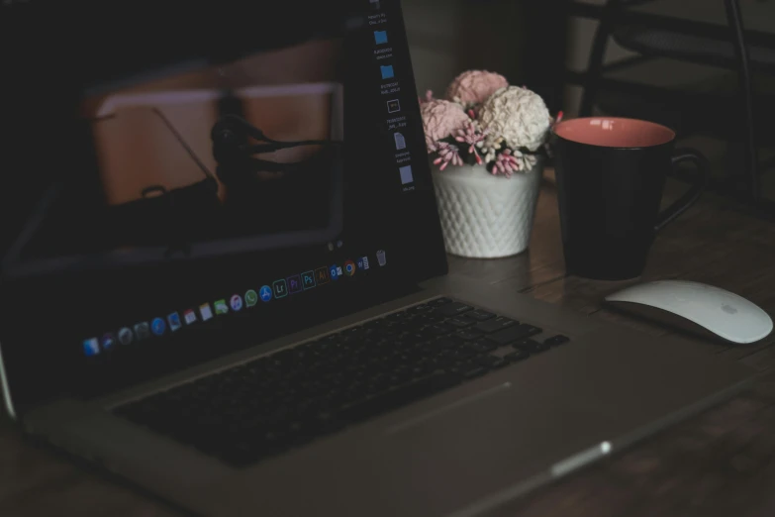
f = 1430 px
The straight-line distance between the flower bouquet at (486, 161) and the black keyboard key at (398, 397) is twenty-seven centimetres.
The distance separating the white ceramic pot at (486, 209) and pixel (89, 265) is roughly thirty-three centimetres.
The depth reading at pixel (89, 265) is eighty-three centimetres.
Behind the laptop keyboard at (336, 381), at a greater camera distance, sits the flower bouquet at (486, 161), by twenty-one centimetres.
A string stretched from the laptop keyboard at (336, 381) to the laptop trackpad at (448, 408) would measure seven centimetres.
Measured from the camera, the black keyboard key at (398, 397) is eighty-two centimetres away.
